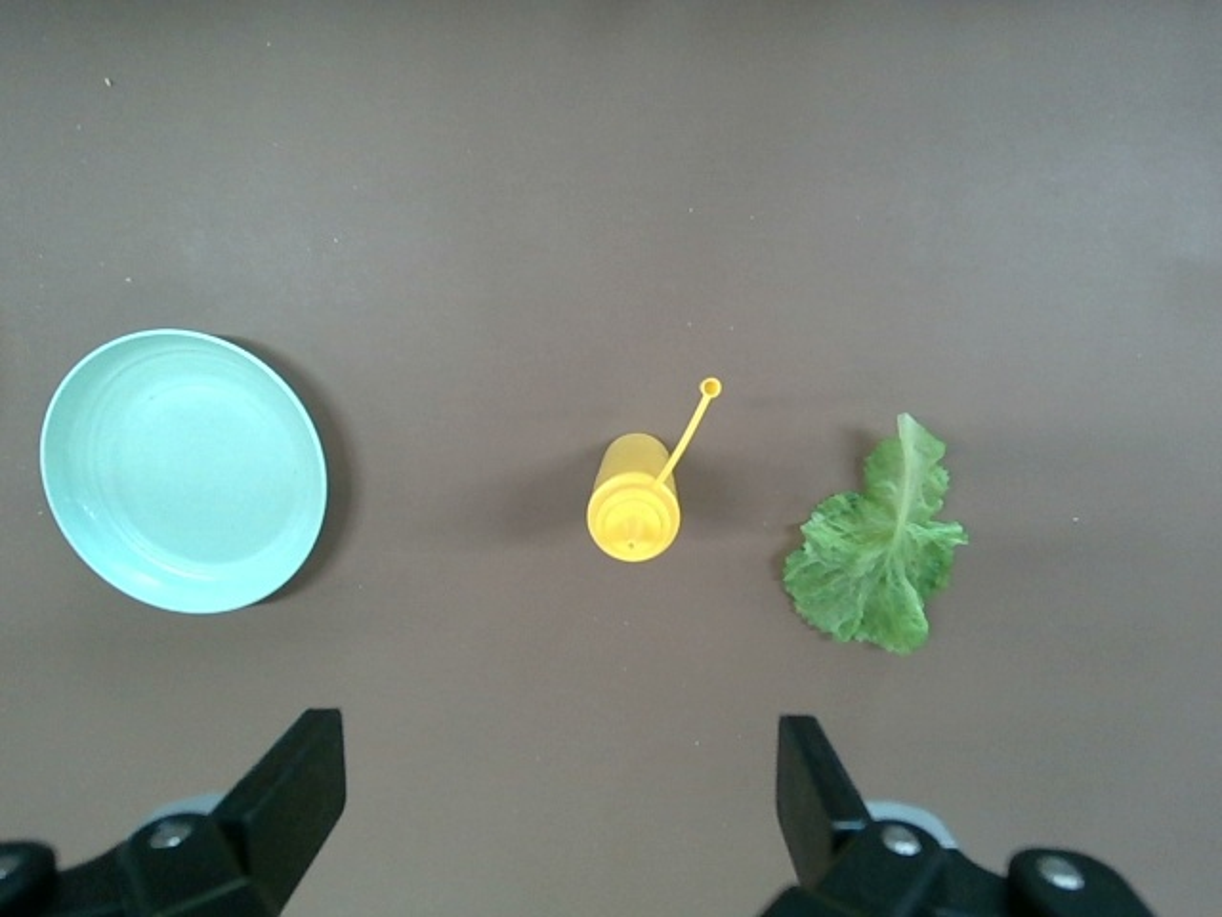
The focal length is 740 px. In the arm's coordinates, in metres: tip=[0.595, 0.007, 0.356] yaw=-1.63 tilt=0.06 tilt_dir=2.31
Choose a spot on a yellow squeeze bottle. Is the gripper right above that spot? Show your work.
Yellow squeeze bottle: pixel (634, 501)
Going straight down, the gripper lands at: (606, 515)
Error right in the picture ≈ 0.015 m
Error up in the picture ≈ 0.007 m
Picture right, in the arm's axes = (cos(yaw), sin(yaw)) = (cos(-1.63), sin(-1.63)) = (-0.059, -0.998)
Picture up, in the arm's axes = (-sin(yaw), cos(yaw)) = (0.998, -0.059)
Move = error right × picture right + error up × picture up = 0.015 × (-0.059, -0.998) + 0.007 × (0.998, -0.059) = (0.006, -0.015) m
Goal = tip + move = (0.595, 0.007) + (0.006, -0.015) = (0.601, -0.008) m
Length of the move = √(0.006² + (-0.015)²) = 0.016 m
Lined up (within 0.02 m)? 0.016 < 0.02, so yes
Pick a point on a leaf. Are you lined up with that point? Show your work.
Leaf: pixel (875, 553)
Going straight down, the gripper lands at: (606, 515)
Error right in the picture ≈ 0.177 m
Error up in the picture ≈ -0.059 m
Picture right, in the arm's axes = (cos(yaw), sin(yaw)) = (cos(-1.63), sin(-1.63)) = (-0.059, -0.998)
Picture up, in the arm's axes = (-sin(yaw), cos(yaw)) = (0.998, -0.059)
Move = error right × picture right + error up × picture up = 0.177 × (-0.059, -0.998) + (-0.059) × (0.998, -0.059) = (-0.069, -0.173) m
Goal = tip + move = (0.595, 0.007) + (-0.069, -0.173) = (0.526, -0.166) m
Length of the move = √((-0.069)² + (-0.173)²) = 0.186 m
Lined up (within 0.02 m)? 0.186 ≥ 0.02, so no
